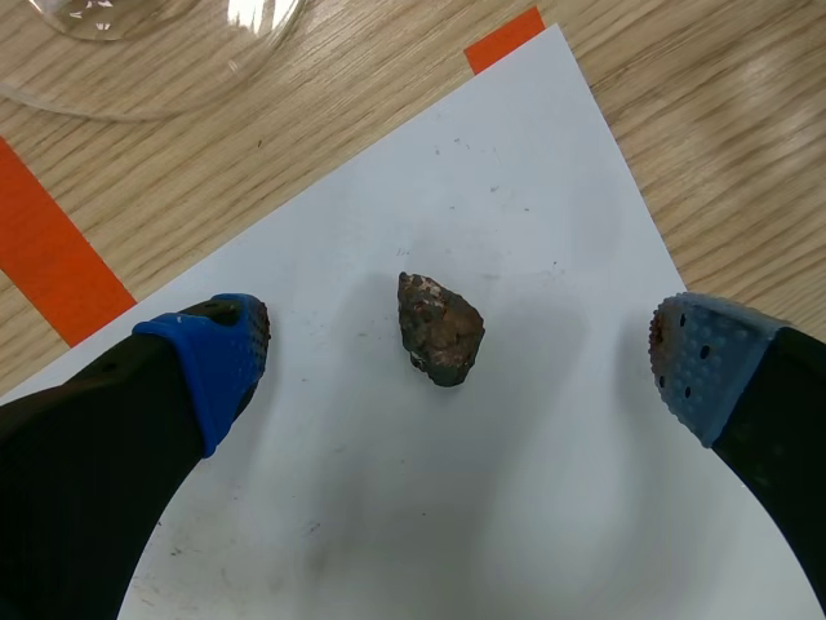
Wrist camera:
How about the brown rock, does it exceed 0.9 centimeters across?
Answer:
Yes
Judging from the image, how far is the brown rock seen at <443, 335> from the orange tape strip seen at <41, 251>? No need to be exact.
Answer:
9 centimeters
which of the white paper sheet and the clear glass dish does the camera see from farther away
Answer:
The white paper sheet
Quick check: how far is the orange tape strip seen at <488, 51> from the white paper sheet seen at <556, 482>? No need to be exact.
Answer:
11 centimeters
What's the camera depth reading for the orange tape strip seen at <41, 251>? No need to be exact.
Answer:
12 centimeters
